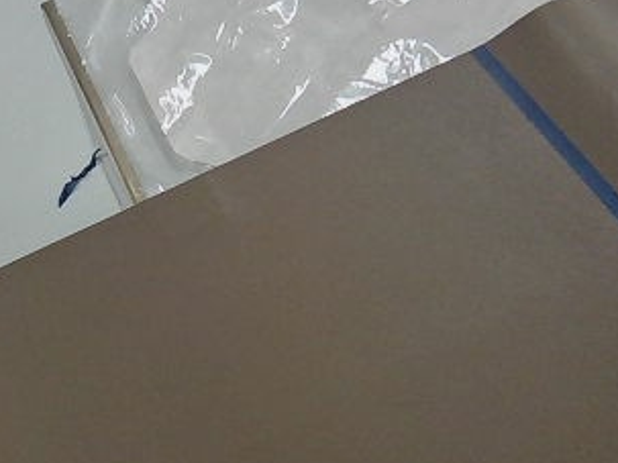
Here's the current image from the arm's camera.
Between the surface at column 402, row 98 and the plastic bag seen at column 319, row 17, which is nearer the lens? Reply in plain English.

The nearer one is the surface at column 402, row 98.

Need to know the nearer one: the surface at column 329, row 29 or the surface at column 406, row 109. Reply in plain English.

The surface at column 406, row 109 is in front.

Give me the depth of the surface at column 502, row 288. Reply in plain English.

The camera is 0.538 m from the surface at column 502, row 288.

